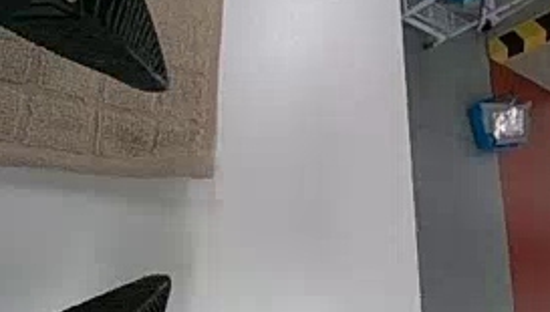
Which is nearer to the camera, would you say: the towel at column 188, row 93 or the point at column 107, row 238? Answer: point at column 107, row 238
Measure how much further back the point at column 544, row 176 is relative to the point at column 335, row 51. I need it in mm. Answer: 1772
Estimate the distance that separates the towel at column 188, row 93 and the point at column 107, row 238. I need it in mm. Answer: 91
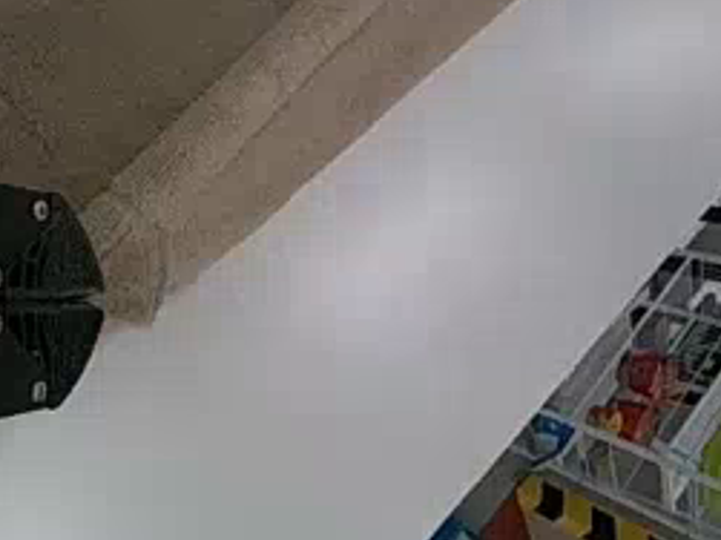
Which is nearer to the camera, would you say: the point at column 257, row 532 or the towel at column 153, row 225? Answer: towel at column 153, row 225
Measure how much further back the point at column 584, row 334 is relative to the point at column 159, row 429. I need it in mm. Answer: 286
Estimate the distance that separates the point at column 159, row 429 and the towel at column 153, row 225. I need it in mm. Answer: 114
